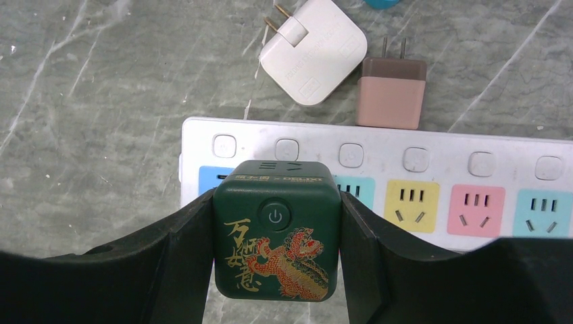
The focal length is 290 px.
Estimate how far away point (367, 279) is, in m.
0.09
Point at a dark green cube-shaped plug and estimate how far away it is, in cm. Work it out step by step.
Location: (277, 205)
Edges: (214, 228), (339, 232)
Size in the image = √((339 − 214)² + (232 − 228)²) = 125 px
True size ≈ 5.4 cm
Distance = focal length × true size / size in the image = 290 × 5.4 / 125 = 12.5 cm
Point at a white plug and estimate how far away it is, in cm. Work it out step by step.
Location: (313, 53)
Edges: (285, 22), (342, 80)
Size in the image = √((342 − 285)² + (80 − 22)²) = 81 px
True size ≈ 5.6 cm
Distance = focal length × true size / size in the image = 290 × 5.6 / 81 = 20.0 cm
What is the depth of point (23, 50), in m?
0.23
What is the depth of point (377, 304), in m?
0.08
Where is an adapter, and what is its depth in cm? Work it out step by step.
Location: (392, 80)
Edges: (359, 80), (425, 85)
Size in the image = √((425 − 359)² + (85 − 80)²) = 66 px
True size ≈ 4.2 cm
Distance = focal length × true size / size in the image = 290 × 4.2 / 66 = 18.5 cm
